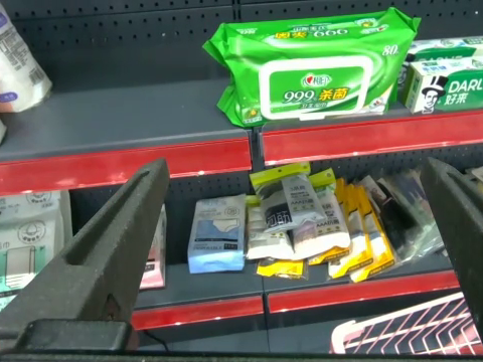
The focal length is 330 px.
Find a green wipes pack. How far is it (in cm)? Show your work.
Pixel: (314, 66)
Opposite edges: (231, 75), (402, 59)
Size in pixels = sqrt((402 - 231)^2 + (75 - 59)^2) = 172 px
True size: about 18.8 cm
Depth = focal length * true size / size in pixels = 330 * 18.8 / 172 = 36.1 cm
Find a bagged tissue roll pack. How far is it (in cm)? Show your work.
Pixel: (215, 242)
Opposite edges: (216, 198), (216, 270)
Size in pixels = 270 - 198 = 72 px
True size: about 17.8 cm
Depth = focal length * true size / size in pixels = 330 * 17.8 / 72 = 81.6 cm
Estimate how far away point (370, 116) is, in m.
0.403
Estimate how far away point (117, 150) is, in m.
0.384
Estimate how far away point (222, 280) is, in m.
0.747
